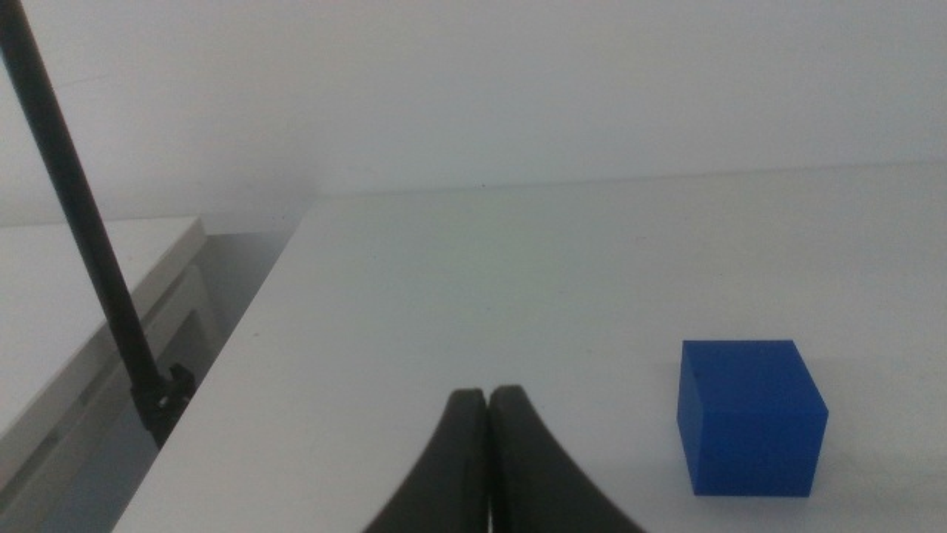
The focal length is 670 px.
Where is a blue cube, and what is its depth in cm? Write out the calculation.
Position in the image: (750, 406)
Edges: (753, 341), (753, 495)
Apparent span = 495 − 341 = 154 px
Physical span ≈ 6.8 cm
Depth = focal length × physical span ÷ apparent span = 670 × 6.8 ÷ 154 = 29.6 cm
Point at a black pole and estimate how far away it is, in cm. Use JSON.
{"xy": [159, 394], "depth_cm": 46.9}
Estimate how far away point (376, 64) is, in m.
0.576
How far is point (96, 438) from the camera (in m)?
0.443
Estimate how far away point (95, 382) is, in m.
0.444
